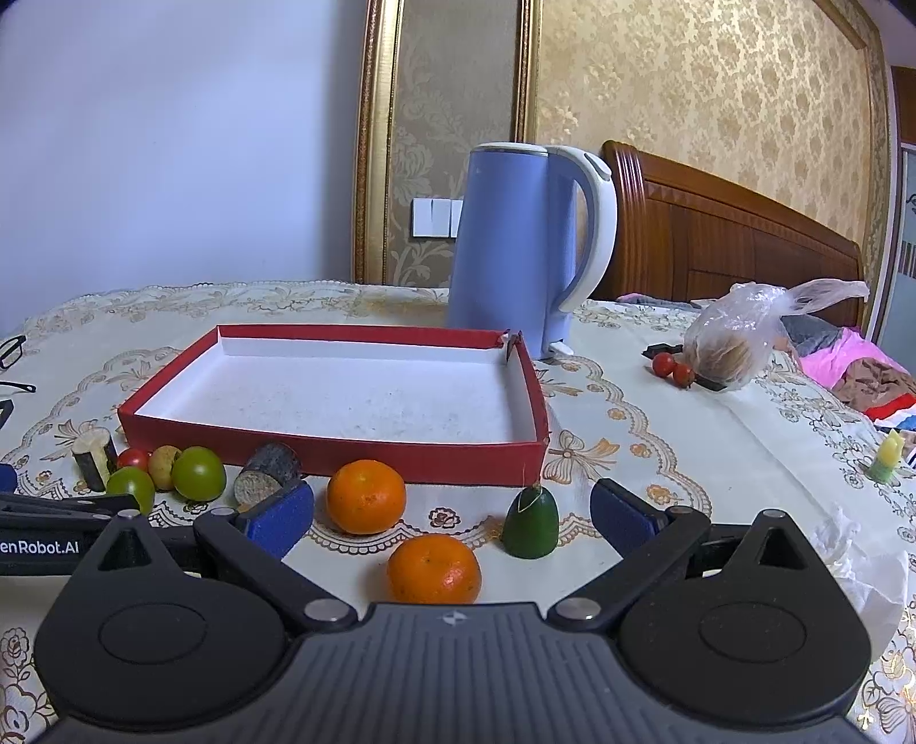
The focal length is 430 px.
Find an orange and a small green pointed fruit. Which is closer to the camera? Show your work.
Orange: pixel (430, 569), depth ≈ 17.3 cm
Small green pointed fruit: pixel (532, 520), depth ≈ 21.3 cm
Depths: 17.3 < 21.3
Closer to the camera: orange
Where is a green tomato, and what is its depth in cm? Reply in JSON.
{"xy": [198, 474], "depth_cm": 22.3}
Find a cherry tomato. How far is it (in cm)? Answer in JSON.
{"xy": [663, 363], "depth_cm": 44.6}
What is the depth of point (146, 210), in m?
0.813
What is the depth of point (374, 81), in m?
0.747
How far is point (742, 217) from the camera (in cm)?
110.7
